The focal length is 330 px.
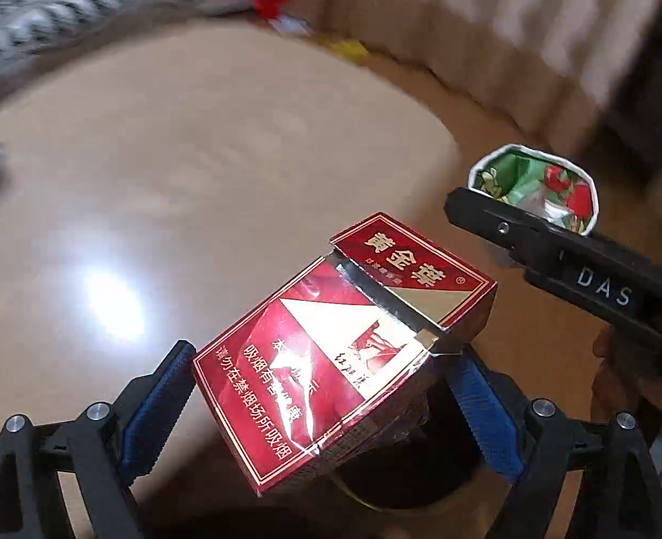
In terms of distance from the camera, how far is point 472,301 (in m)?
0.093

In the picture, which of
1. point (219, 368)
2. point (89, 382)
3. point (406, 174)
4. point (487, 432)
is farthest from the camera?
point (406, 174)

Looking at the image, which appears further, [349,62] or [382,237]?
[349,62]

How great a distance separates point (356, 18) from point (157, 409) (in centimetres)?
213.1

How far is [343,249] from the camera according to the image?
116 mm

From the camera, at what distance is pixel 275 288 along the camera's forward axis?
204 millimetres

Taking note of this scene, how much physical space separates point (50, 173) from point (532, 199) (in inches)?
14.60

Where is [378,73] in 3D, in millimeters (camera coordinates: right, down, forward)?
(256, -1004, 1488)

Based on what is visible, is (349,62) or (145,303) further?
(349,62)

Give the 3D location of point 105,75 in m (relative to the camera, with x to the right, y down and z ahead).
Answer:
(-0.303, -0.258, 0.312)

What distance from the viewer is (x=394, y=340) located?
92 mm

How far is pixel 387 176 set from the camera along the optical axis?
0.930ft

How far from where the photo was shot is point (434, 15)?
131.7 centimetres

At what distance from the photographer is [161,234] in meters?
0.208

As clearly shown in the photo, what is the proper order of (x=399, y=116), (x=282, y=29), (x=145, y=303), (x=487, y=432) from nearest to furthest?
1. (x=487, y=432)
2. (x=145, y=303)
3. (x=399, y=116)
4. (x=282, y=29)

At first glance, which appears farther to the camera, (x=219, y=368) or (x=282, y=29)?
(x=282, y=29)

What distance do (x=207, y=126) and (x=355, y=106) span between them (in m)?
0.166

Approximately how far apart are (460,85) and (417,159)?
167.7 cm

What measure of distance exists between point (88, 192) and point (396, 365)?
26.5cm

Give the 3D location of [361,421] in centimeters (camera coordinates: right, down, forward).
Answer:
(0.9, 4.1, 8.3)

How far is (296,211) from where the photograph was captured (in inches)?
9.49

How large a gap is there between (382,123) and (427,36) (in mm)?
1642

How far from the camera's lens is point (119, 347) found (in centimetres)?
16.1
